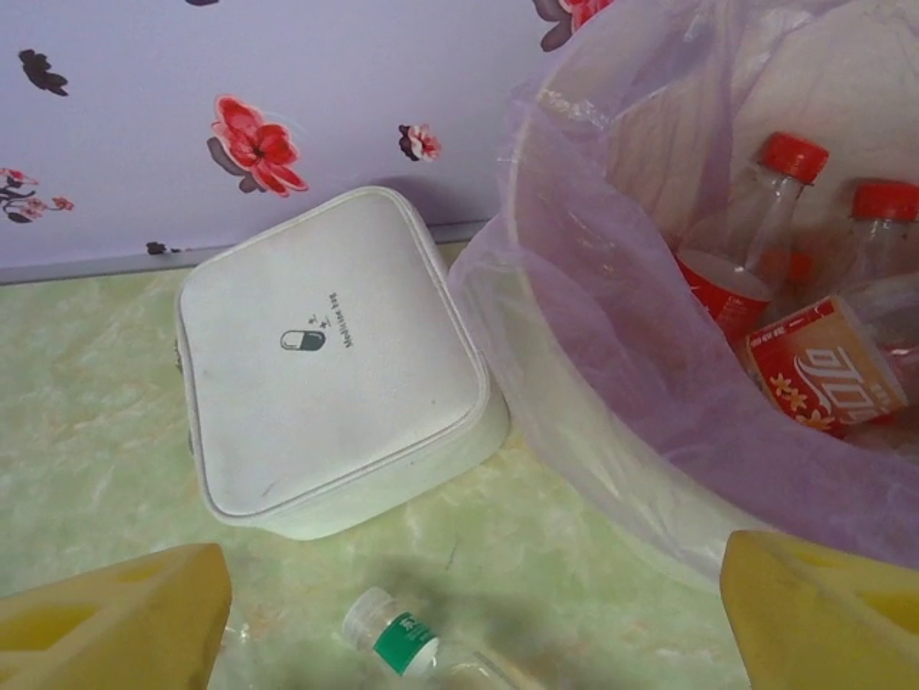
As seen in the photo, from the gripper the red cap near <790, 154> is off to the right.
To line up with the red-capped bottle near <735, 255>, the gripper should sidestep right.
